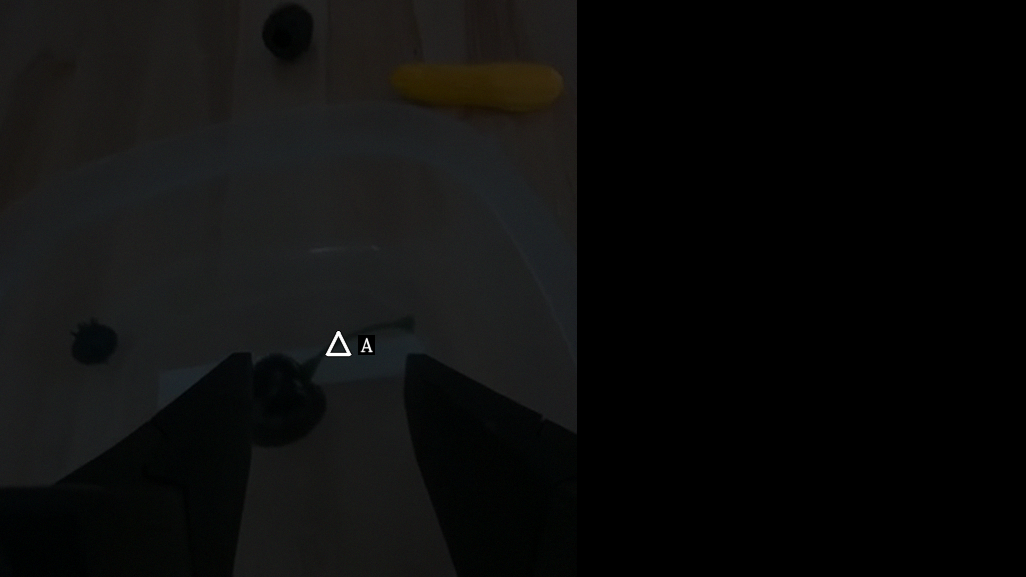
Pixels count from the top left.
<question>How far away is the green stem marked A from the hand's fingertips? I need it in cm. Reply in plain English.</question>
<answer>Something like 6.1 cm.</answer>
